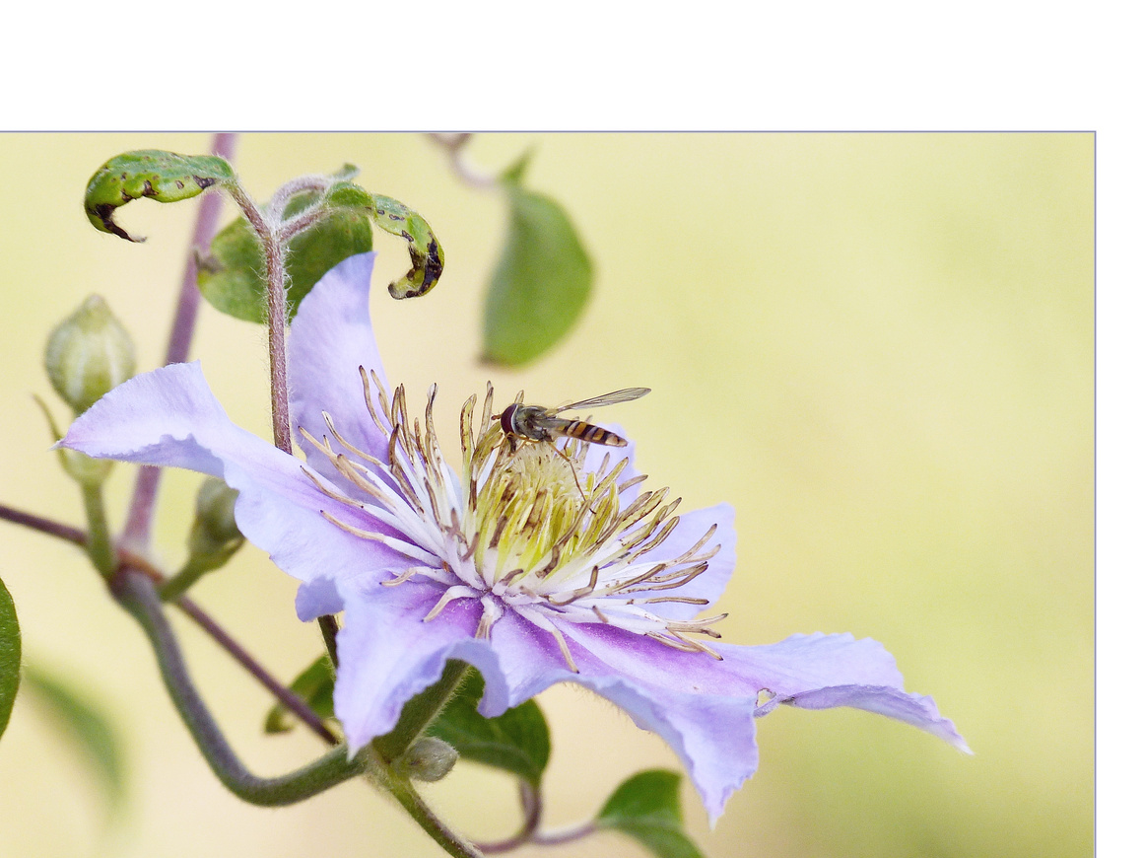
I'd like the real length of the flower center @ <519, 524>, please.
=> 1.5 in.
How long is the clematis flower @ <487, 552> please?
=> 3.0 in.
